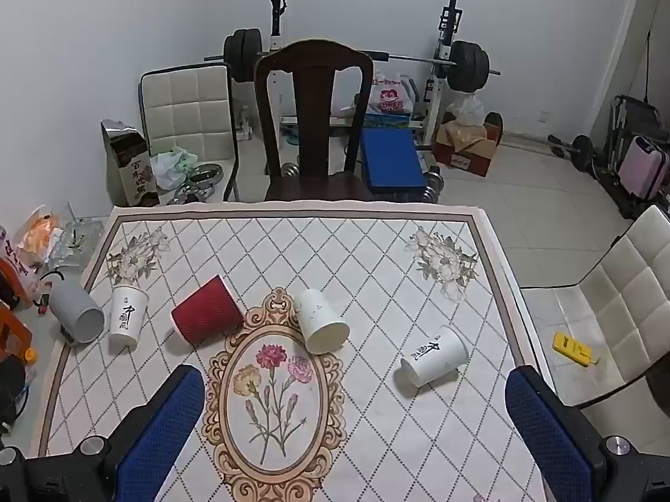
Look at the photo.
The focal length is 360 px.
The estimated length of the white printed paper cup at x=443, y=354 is 3.8 inches.
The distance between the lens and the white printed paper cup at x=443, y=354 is 20.1 inches.
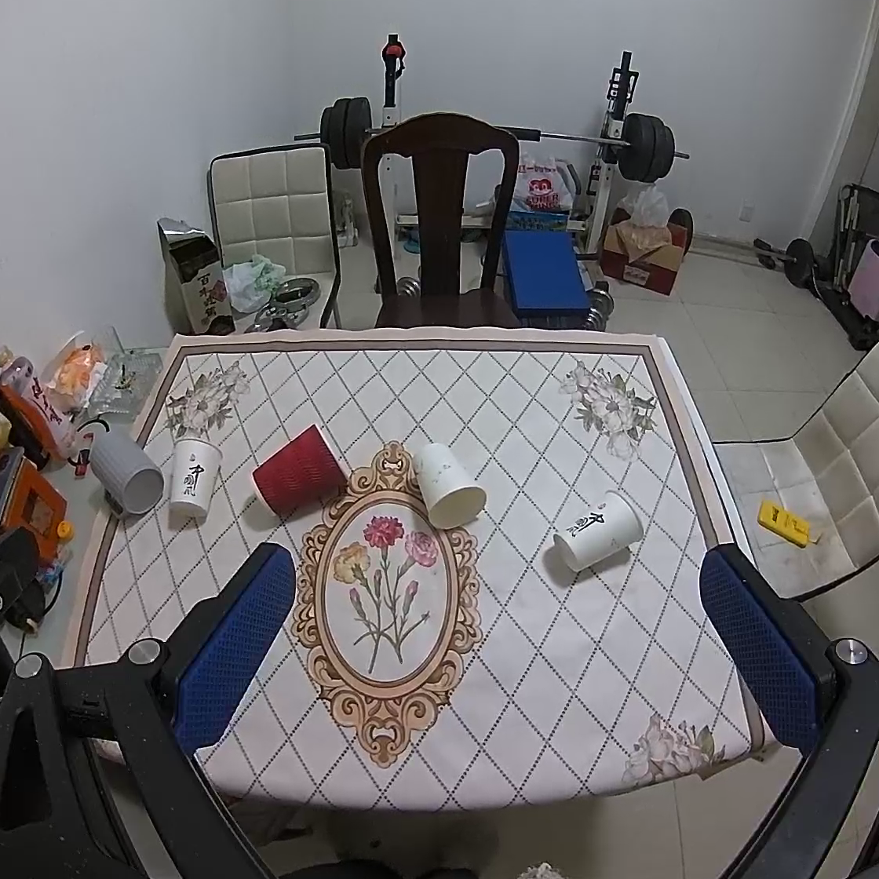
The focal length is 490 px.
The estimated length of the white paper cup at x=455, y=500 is 4.0 inches.
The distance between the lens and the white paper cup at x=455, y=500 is 21.2 inches.
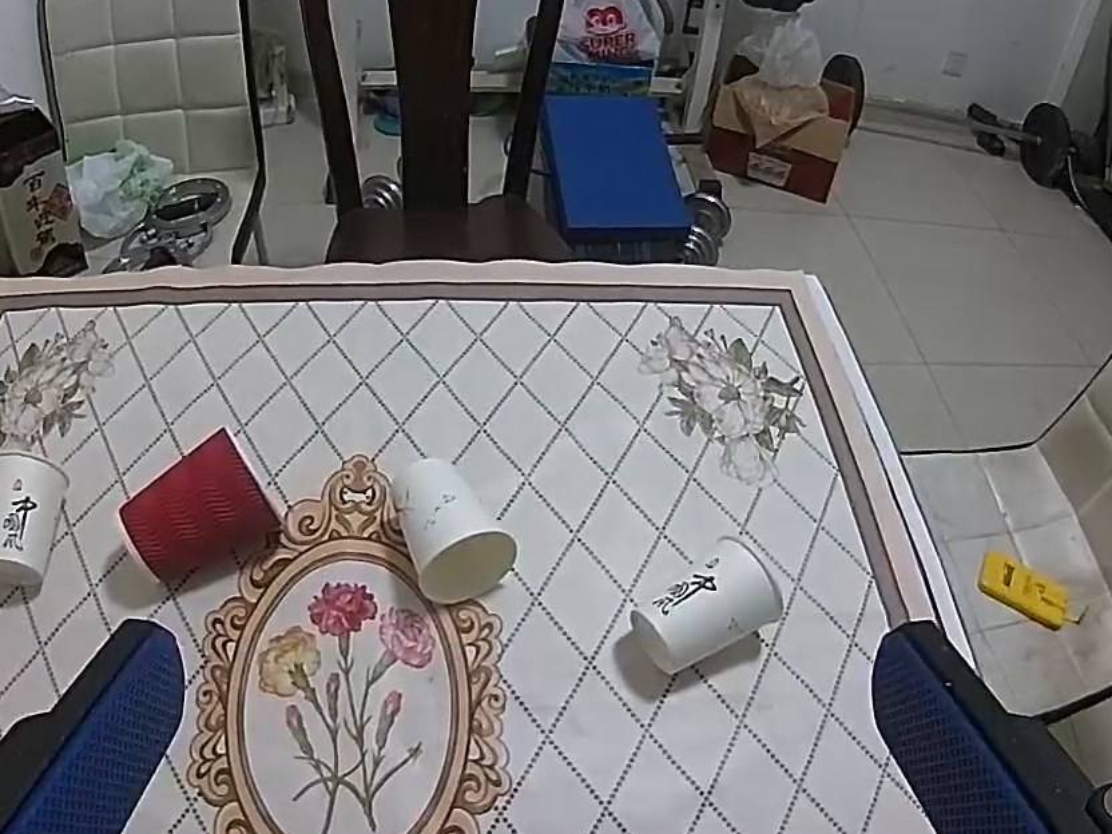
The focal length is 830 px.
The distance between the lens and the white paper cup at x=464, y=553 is 21.4 inches.
